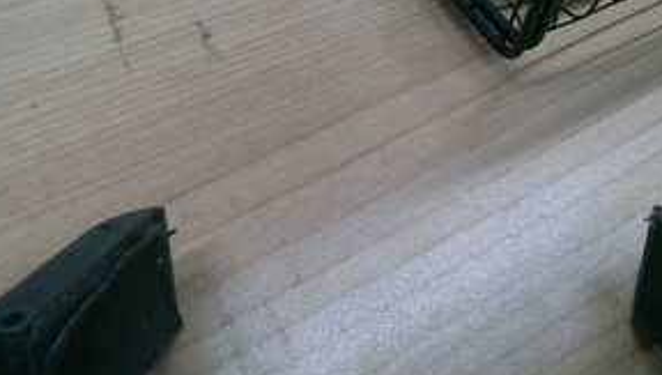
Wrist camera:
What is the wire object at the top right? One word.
Basket

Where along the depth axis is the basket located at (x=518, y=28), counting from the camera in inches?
About 4.5 inches

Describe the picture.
A gripper's two dark fingers are spread over a light wooden surface, with part of a black wire basket at the top right.

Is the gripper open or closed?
It's open.

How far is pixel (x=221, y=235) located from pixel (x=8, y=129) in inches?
About 2.4 inches

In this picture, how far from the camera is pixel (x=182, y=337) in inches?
About 3.8 inches

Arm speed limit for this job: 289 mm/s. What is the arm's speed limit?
The arm's speed limit is 289 mm/s.

